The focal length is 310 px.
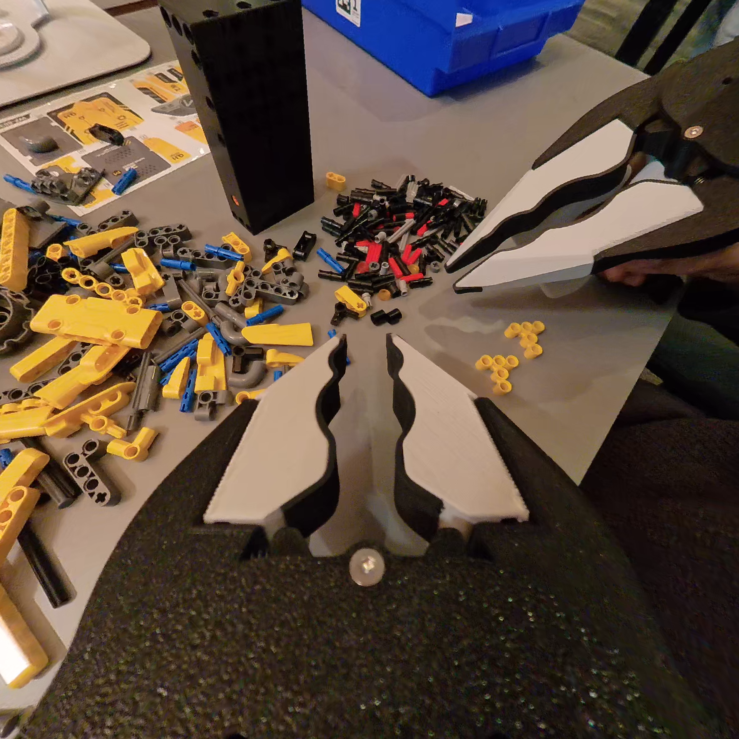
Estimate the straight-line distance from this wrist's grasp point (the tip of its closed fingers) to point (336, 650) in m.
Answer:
0.122

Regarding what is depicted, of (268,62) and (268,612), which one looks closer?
(268,612)

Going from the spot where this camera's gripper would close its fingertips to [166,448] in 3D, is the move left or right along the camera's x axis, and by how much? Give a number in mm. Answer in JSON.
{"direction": "left", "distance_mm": 102}

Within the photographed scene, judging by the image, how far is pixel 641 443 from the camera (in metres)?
0.198

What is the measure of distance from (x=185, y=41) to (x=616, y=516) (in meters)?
0.299

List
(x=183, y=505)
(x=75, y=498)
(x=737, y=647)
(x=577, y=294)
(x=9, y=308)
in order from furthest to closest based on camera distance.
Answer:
(x=577, y=294) → (x=9, y=308) → (x=75, y=498) → (x=737, y=647) → (x=183, y=505)

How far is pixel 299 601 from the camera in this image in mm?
48

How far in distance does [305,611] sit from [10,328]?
217mm

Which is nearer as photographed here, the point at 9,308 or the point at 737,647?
the point at 737,647

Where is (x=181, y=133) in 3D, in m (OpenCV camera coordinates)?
(-0.154, -0.193, 0.253)

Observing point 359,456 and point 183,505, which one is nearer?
point 183,505

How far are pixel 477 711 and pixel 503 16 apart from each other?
449 mm

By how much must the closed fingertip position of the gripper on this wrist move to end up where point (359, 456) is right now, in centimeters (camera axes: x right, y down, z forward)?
(-0.5, 6.0, 1.0)

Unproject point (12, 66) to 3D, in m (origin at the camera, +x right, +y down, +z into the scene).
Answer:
(-0.301, -0.256, 0.261)

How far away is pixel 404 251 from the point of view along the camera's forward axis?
0.219m

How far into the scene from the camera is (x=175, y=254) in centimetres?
19.7

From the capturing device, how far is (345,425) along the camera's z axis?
169mm

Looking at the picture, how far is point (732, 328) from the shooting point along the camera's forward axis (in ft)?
0.741

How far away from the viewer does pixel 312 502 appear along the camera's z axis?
6.9 centimetres

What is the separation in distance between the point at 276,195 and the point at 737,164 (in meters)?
0.226

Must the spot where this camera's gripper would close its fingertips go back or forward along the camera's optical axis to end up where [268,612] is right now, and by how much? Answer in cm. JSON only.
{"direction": "back", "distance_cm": 10.6}

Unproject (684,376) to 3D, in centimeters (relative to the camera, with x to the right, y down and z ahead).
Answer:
(28.4, 0.6, 28.0)

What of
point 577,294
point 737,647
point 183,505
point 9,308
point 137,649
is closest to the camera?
point 137,649

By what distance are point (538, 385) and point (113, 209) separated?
306mm

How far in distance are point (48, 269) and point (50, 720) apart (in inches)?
8.55

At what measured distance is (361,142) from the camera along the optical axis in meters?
0.271

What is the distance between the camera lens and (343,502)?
153 mm
